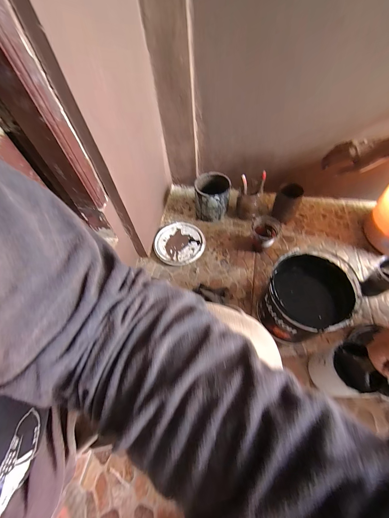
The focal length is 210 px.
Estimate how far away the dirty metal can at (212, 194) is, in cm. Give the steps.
Edges: (212, 172), (212, 222)
True size ≈ 18.5 cm
Apparent size = 222 - 172 = 50 px
Depth = focal length × true size / apparent size = 210 × 18.5 / 50 = 77.7 cm
